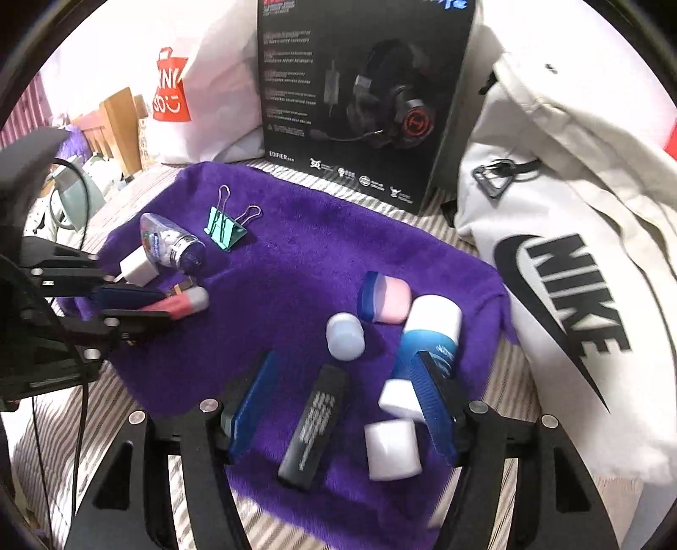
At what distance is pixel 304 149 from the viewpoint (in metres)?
0.266

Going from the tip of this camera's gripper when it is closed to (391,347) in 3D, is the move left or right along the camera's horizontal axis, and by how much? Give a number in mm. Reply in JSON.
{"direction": "right", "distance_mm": 31}

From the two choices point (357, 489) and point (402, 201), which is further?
point (402, 201)

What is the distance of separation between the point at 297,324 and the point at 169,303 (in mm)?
96

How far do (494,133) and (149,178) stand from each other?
455 mm

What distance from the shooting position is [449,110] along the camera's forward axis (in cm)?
16.3

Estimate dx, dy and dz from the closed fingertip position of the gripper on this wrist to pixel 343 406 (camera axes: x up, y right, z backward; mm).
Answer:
(-35, -2, -16)

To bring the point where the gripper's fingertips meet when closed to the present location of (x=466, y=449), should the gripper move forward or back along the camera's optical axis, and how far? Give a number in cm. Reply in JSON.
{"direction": "back", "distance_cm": 7.1}

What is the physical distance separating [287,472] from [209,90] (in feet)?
1.147

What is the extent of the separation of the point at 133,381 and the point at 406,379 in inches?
7.52

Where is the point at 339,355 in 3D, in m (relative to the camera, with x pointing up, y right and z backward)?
(-0.042, -0.003, -0.158)

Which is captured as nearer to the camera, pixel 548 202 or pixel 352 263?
pixel 548 202

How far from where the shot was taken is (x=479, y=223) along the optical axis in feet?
0.637

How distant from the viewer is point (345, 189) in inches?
11.01

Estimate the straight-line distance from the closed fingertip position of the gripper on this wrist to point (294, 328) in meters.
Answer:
0.063

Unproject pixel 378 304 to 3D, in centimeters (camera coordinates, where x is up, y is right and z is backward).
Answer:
(-1.1, 2.3, -17.5)

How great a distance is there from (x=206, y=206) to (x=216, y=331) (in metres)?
0.145

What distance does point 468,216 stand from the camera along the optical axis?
8.27 inches

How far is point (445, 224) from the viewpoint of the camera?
262mm

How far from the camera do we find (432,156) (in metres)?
0.204

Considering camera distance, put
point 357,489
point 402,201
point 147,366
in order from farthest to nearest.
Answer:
point 402,201, point 147,366, point 357,489

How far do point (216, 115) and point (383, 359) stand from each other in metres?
0.313

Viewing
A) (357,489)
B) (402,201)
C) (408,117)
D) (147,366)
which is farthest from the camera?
(402,201)

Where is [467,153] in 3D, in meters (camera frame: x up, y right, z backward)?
(0.125, 0.115, -0.200)

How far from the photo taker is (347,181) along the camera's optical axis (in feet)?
0.895

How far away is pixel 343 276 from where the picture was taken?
0.206 metres

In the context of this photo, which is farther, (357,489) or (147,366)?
(147,366)
